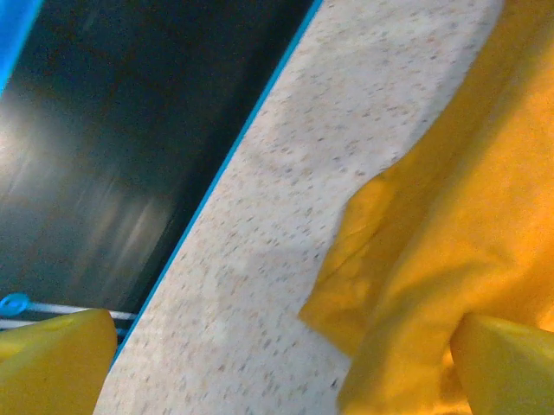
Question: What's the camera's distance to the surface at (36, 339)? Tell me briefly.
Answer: Depth: 0.073 meters.

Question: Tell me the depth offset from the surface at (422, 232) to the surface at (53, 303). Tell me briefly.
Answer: by 0.148 meters

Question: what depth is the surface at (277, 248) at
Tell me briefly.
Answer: 0.205 meters or so.

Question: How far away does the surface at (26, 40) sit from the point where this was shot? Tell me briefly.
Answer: Estimated at 0.193 meters.

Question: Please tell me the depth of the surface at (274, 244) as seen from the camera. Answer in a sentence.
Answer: Its depth is about 0.208 meters.

